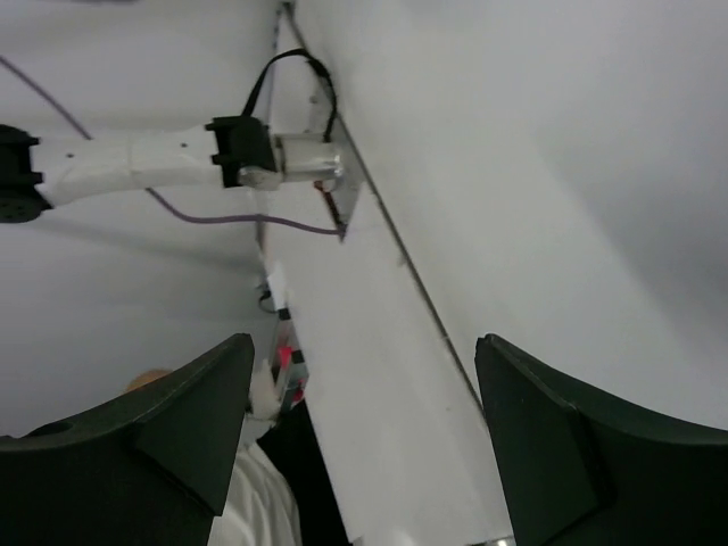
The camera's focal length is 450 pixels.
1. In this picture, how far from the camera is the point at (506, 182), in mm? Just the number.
340
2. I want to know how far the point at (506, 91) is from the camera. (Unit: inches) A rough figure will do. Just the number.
13
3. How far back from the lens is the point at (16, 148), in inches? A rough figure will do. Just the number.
19
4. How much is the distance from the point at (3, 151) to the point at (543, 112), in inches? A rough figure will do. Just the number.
21
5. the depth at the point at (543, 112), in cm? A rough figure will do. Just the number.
30
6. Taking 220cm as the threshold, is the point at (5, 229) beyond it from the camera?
No.
